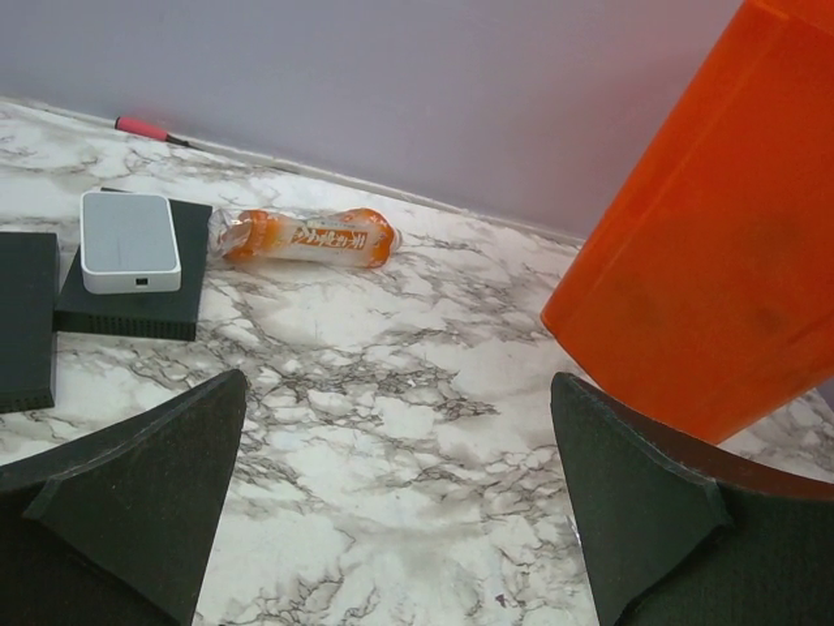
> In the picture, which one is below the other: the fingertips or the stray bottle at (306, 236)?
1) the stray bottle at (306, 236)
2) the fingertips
2) the fingertips
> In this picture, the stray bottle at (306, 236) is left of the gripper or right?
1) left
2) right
1) left
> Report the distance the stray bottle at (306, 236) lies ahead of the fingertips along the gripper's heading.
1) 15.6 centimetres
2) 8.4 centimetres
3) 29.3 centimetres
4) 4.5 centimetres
3) 29.3 centimetres
